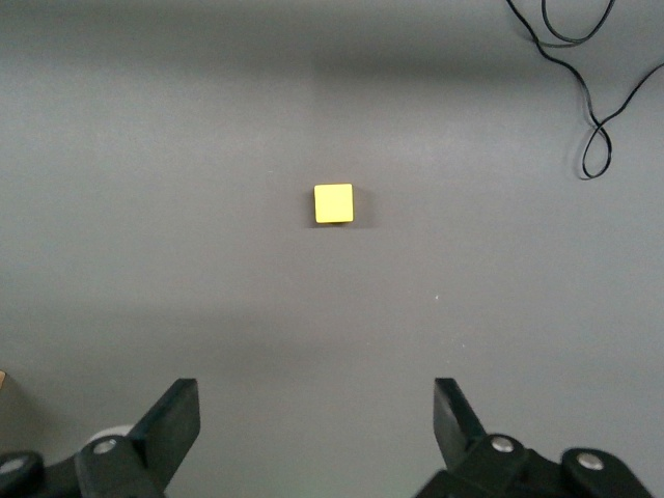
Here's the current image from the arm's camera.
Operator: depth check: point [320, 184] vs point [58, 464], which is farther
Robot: point [320, 184]
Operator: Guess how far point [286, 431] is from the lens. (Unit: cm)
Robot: 64.9
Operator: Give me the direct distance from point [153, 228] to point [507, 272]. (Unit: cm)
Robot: 53.9
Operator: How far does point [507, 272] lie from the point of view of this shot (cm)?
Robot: 59.7
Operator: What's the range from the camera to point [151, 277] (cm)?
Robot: 62.0
